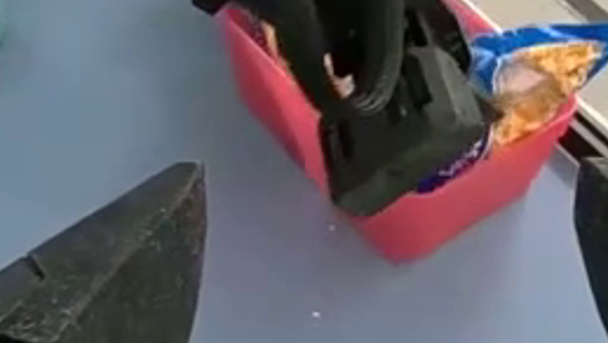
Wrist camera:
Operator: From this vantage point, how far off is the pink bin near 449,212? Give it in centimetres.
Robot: 38.9 centimeters
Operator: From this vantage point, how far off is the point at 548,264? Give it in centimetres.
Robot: 41.0 centimeters
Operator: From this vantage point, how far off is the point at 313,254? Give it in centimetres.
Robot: 41.1 centimeters
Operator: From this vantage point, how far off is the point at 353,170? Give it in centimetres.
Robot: 25.0 centimeters
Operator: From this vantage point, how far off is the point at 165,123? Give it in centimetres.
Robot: 46.9 centimeters
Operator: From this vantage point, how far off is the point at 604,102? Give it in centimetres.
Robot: 170.5 centimeters
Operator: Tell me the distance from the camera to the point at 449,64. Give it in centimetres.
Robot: 24.9 centimeters
